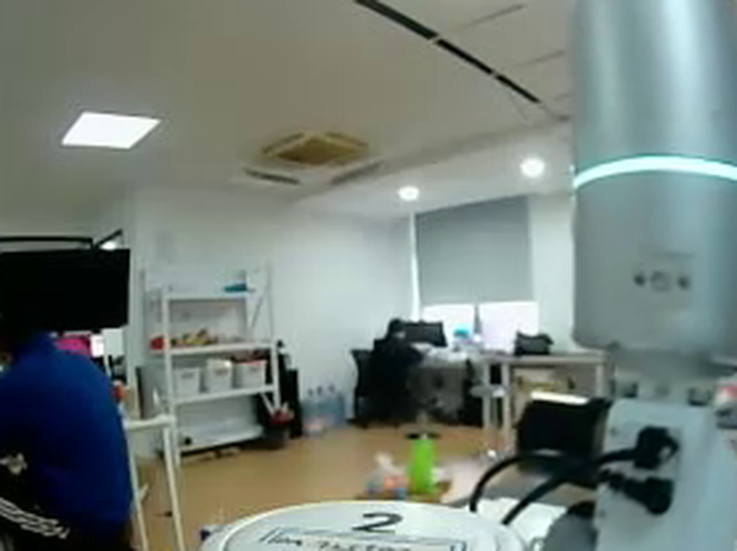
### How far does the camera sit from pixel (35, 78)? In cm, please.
276.3 cm

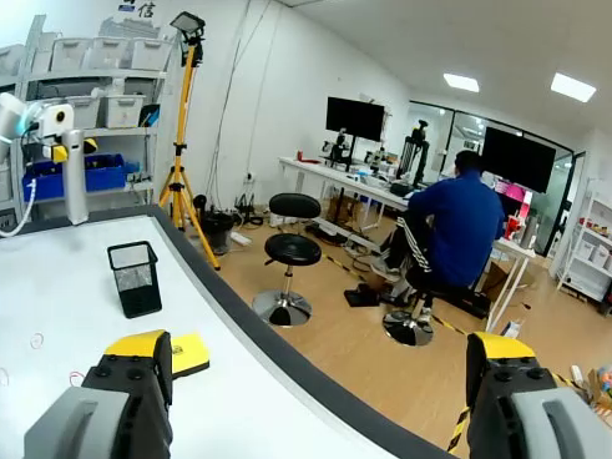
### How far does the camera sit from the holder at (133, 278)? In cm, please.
32.9 cm

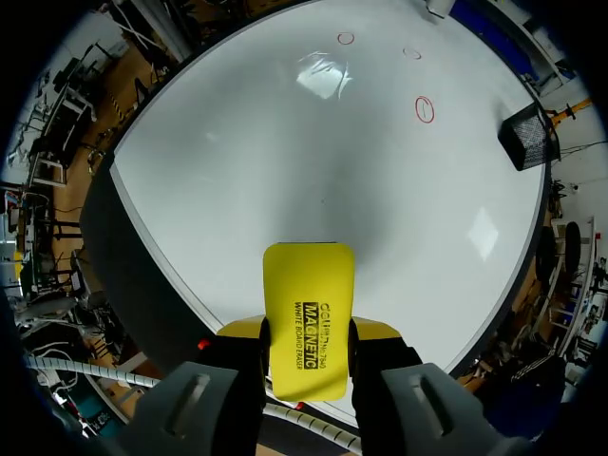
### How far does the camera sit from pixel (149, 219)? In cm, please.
18.3 cm

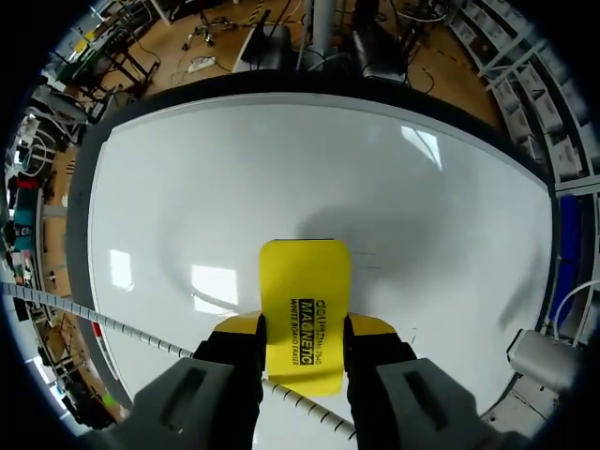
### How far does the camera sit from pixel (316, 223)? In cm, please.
16.2 cm

